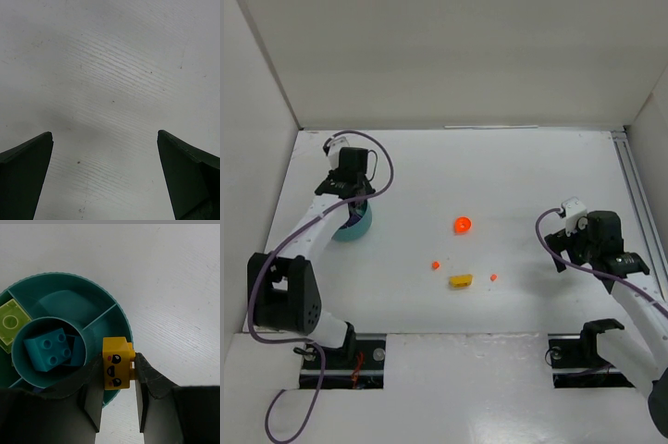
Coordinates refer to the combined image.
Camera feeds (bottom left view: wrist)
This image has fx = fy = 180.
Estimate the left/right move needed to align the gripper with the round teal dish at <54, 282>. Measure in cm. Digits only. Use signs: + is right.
-7.5
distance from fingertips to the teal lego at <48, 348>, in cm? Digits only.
6.3
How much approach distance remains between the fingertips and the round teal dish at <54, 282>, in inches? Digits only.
3.6
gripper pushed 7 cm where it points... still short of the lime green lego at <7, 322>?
no
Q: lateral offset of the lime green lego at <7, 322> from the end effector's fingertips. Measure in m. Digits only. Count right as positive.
-0.105
